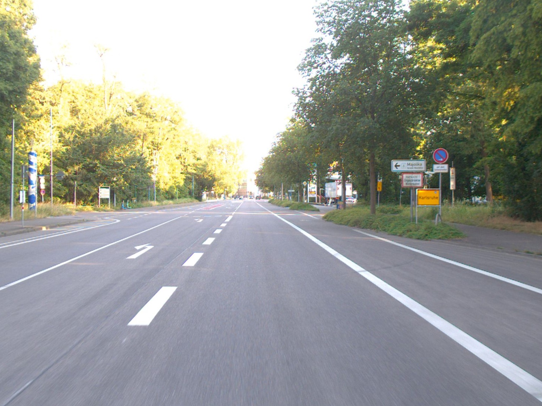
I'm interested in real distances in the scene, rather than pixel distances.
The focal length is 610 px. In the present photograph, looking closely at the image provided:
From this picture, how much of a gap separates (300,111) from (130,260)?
19.3m

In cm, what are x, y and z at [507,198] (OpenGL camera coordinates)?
(1340, 22, -3476)

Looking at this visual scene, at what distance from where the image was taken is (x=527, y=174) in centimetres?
3225

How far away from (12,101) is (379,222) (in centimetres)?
1925

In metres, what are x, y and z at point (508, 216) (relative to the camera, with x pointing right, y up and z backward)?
(12.80, -0.68, -33.03)

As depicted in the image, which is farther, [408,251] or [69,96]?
[69,96]

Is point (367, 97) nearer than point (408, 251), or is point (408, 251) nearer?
point (408, 251)

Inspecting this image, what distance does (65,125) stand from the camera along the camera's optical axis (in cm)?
7552

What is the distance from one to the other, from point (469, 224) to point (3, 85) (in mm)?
24991

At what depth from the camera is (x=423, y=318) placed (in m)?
7.94

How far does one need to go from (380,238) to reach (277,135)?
166 ft

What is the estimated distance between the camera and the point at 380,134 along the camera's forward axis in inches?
1121

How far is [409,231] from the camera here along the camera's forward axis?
2571cm

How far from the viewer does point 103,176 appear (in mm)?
67465

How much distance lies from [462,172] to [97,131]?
3972 cm

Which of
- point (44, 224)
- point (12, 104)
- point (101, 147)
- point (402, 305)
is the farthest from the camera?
point (101, 147)

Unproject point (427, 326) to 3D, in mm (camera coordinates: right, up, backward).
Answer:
(1905, -1428, -7450)

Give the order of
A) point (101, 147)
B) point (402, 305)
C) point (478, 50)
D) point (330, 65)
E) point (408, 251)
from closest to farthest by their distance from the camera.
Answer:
point (402, 305) → point (408, 251) → point (478, 50) → point (330, 65) → point (101, 147)

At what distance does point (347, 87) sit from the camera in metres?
29.8

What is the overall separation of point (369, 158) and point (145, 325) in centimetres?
2714

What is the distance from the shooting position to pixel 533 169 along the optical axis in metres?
30.4

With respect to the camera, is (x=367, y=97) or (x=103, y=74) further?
(x=103, y=74)

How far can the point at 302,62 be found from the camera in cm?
3284
